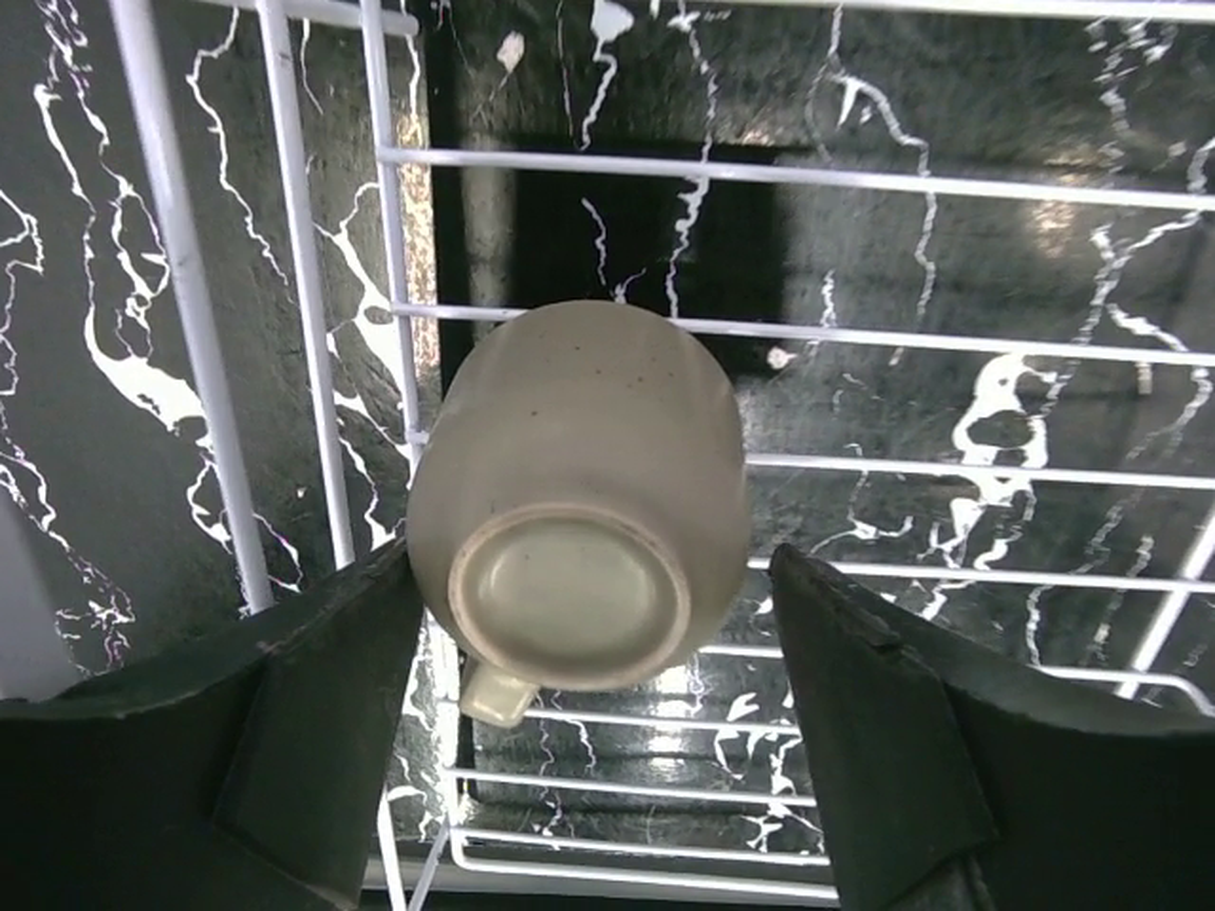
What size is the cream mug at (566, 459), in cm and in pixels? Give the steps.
Actual size ≈ 6.9 cm
Edges: (518, 317), (641, 680)
Apparent size = √((641 - 518)² + (680 - 317)²) = 383 px
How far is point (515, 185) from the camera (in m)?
0.163
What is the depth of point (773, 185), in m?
0.162
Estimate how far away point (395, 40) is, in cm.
15.0
